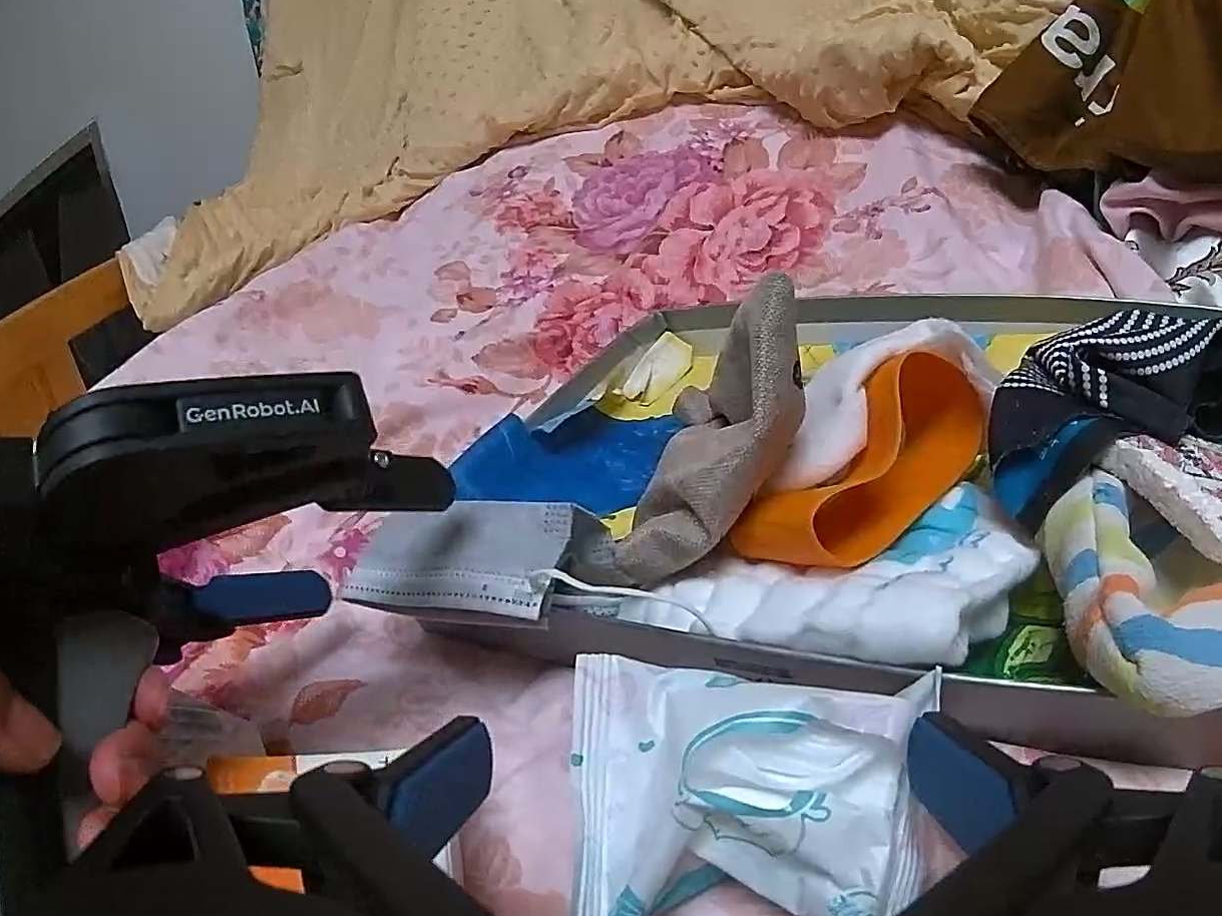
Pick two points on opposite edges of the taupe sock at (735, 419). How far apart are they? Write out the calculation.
Physical size ≈ 9.1 cm
Edges: (629, 584), (795, 328)
Size in the image = √((795 - 629)² + (584 - 328)²) = 305 px
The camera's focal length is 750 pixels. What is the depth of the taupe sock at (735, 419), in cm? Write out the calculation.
Distance = focal length × physical size / size in the image = 750 × 9.1 / 305 = 22.4 cm
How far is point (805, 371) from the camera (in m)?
0.393
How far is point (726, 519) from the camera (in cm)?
21.5
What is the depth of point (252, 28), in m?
0.893
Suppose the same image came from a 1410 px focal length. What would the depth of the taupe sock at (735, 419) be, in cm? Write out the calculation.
Distance = focal length × physical size / size in the image = 1410 × 9.1 / 305 = 42.1 cm
